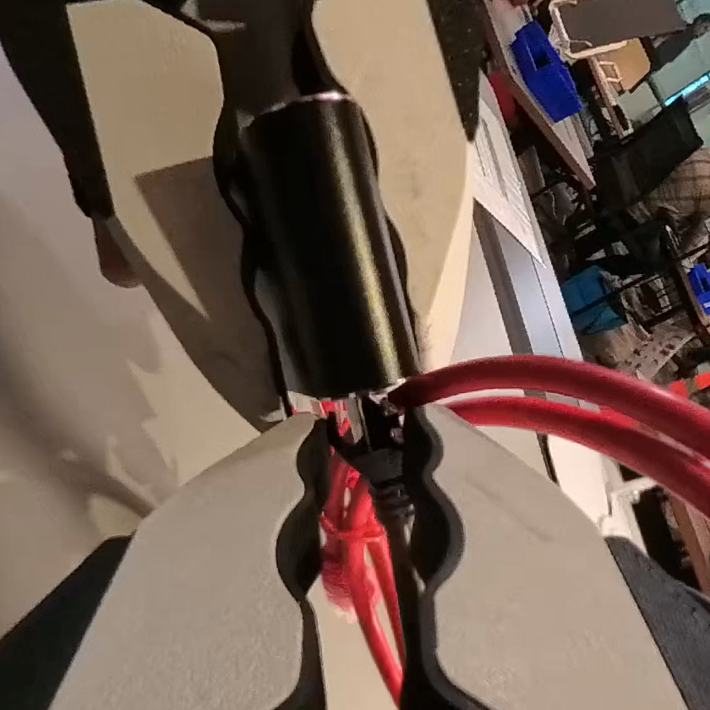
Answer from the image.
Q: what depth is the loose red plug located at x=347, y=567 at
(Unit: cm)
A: 14.6 centimeters
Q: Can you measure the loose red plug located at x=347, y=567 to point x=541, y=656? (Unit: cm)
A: 8.0 centimeters
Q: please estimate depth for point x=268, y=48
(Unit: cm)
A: 17.7 centimeters
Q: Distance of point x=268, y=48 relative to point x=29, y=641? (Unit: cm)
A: 14.6 centimeters
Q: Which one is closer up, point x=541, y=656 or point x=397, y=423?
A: point x=541, y=656
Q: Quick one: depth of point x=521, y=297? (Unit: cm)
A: 64.0 centimeters
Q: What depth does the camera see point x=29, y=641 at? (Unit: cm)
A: 7.5 centimeters
